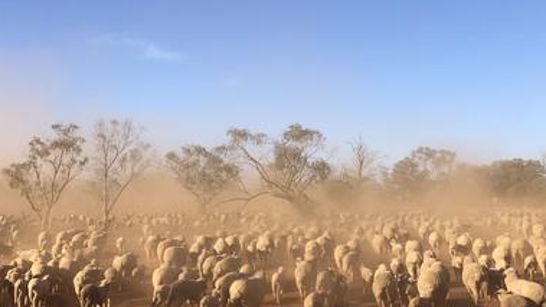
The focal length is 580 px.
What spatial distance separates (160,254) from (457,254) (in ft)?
47.3

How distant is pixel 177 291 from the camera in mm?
19378

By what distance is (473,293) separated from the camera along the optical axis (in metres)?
21.2

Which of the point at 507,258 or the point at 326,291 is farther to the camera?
the point at 507,258

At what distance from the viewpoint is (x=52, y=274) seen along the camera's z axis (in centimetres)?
2246

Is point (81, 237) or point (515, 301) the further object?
point (81, 237)

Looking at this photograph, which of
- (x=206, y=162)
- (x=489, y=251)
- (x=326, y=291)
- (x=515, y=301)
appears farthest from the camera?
(x=206, y=162)

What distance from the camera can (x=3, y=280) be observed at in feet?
69.1

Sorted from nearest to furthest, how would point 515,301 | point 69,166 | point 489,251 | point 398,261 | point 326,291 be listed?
point 515,301 → point 326,291 → point 398,261 → point 489,251 → point 69,166

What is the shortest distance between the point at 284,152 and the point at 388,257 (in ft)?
98.1

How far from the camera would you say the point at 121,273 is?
24.8 m

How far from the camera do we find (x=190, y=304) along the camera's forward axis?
20365 millimetres

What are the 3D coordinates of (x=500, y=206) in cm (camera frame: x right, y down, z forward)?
(3015, 708, 8127)

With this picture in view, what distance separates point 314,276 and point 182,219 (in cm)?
3666

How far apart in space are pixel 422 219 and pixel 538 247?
76.5 feet

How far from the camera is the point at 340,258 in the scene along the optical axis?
86.9 ft

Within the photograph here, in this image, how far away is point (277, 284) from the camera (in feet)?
72.4

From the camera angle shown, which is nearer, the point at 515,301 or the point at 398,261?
the point at 515,301

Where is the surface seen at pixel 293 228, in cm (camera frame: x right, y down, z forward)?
(142, 562, 4382)

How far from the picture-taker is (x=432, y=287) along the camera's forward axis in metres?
18.8

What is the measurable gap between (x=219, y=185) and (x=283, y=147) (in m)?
11.9

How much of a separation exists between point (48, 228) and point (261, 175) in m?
21.0

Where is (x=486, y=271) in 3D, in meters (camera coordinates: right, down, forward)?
(7.46, 4.17, 21.51)
